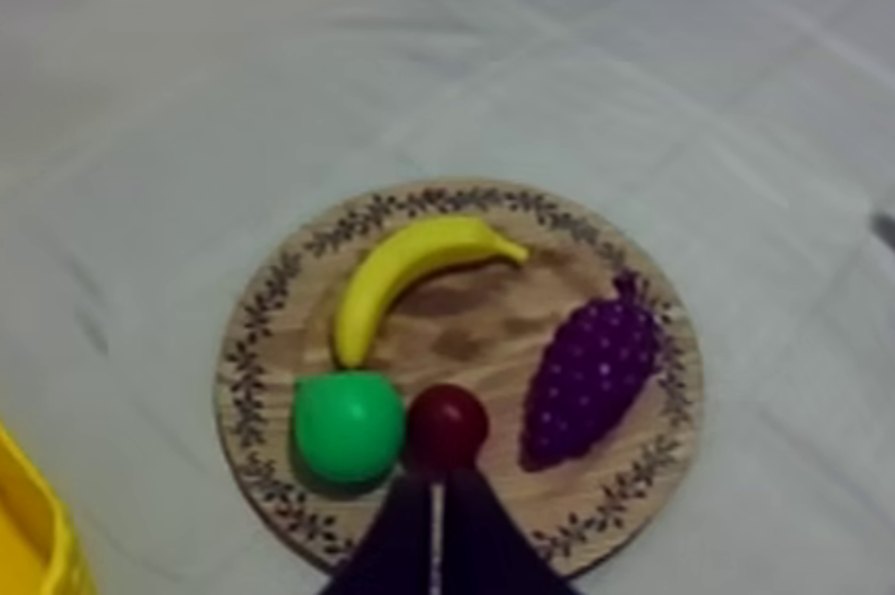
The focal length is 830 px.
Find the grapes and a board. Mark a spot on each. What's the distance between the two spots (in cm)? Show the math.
Grapes: at (592, 377), depth ≈ 49.4 cm
Board: at (662, 483), depth ≈ 49.1 cm
Gap across the image ≈ 8.1 cm
Depth gap = 49.4 - 49.1 = 0.3 cm
Straight-line distance = √(gap across the image² + depth gap²) = √(8.1² + 0.3²) = 8.1 cm
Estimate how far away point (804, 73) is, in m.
0.737
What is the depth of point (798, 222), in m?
0.622
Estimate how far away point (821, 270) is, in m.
0.594
